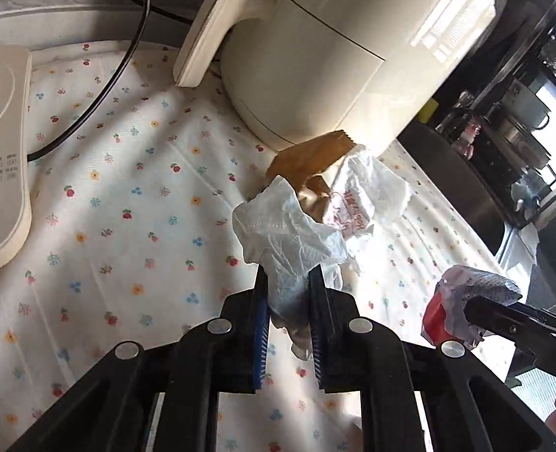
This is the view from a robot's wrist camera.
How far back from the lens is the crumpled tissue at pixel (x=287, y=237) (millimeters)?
120 mm
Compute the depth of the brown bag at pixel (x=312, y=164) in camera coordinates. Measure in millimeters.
242 mm
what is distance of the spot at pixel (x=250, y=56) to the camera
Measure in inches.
9.9 in
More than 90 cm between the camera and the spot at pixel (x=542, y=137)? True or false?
false
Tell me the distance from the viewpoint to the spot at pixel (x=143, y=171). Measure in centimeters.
21.0 cm
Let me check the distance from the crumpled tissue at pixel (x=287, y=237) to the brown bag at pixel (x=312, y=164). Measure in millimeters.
136 mm
